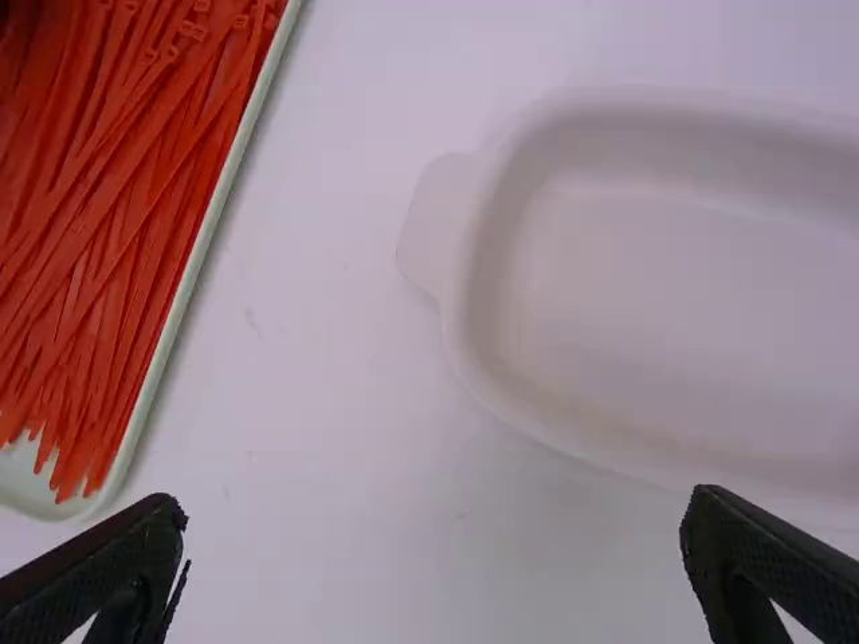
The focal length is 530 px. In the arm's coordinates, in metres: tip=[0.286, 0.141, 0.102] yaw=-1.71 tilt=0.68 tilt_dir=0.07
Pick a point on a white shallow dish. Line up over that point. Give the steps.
White shallow dish: pixel (658, 297)
Where the gripper would land: (490, 474)
Gap right in the picture: about 0.075 m
Gap up in the picture: about 0.074 m
Picture right, in the arm's axes = (cos(yaw), sin(yaw)) = (cos(-1.71), sin(-1.71)) = (-0.139, -0.990)
Picture up, in the arm's axes = (-sin(yaw), cos(yaw)) = (0.990, -0.139)
Move = gap right * picture right + gap up * picture up = 0.075 * (-0.139, -0.990) + 0.074 * (0.990, -0.139) = (0.063, -0.085) m
Goal = tip + move = (0.286, 0.141) + (0.063, -0.085) = (0.349, 0.056) m
Length of the move = sqrt(0.063^2 + (-0.085)^2) = 0.106 m
Lined up before the move (within 0.02 m)? 0.106 >= 0.02, so no
